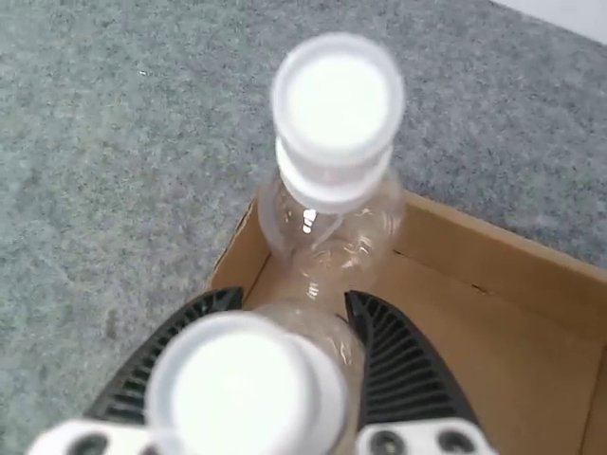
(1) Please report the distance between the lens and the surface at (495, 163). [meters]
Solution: about 0.239 meters
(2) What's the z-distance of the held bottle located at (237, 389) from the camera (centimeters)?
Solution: about 7.7 centimeters
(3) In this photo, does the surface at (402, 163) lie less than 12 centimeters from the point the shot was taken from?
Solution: no
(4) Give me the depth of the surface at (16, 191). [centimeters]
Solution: about 24.7 centimeters
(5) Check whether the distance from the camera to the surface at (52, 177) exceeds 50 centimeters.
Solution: no
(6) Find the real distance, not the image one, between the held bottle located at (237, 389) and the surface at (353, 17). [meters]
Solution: about 0.267 meters
